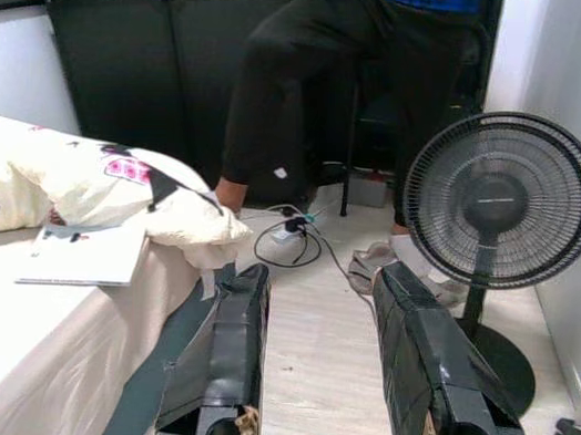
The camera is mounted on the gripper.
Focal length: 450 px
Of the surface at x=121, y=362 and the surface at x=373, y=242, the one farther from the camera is the surface at x=373, y=242.
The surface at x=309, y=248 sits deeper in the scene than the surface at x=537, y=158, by 0.702 meters.
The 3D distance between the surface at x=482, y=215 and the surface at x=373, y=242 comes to 0.702 meters.
